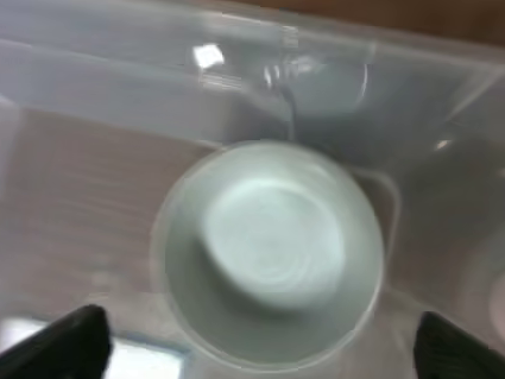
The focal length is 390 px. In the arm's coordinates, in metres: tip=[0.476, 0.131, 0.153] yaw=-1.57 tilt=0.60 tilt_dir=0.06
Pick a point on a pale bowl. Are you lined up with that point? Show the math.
Pale bowl: pixel (272, 256)
Going straight down, the gripper lands at: (268, 296)
Gap right in the image ≈ 0.003 m
Gap up in the image ≈ 0.024 m
Image right, in the arm's axes = (cos(yaw), sin(yaw)) = (cos(-1.57), sin(-1.57)) = (0.001, -1.000)
Image up, in the arm's axes = (-sin(yaw), cos(yaw)) = (1.000, 0.001)
Move = gap right × image right + gap up × image up = 0.003 × (0.001, -1.000) + 0.024 × (1.000, 0.001) = (0.024, -0.003) m
Goal = tip + move = (0.476, 0.131) + (0.024, -0.003) = (0.500, 0.128) m
Length of the move = √(0.024² + (-0.003)²) = 0.024 m
Lined up (within 0.02 m)? 0.024 ≥ 0.02, so no
